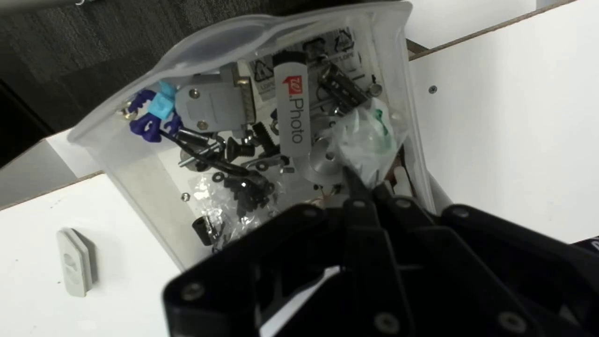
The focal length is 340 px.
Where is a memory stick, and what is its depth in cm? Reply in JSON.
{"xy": [292, 112], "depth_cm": 17.4}
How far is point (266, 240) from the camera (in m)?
0.104
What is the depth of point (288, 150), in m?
0.183
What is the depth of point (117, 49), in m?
0.978
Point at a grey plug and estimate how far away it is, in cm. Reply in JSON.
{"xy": [211, 103], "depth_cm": 17.5}
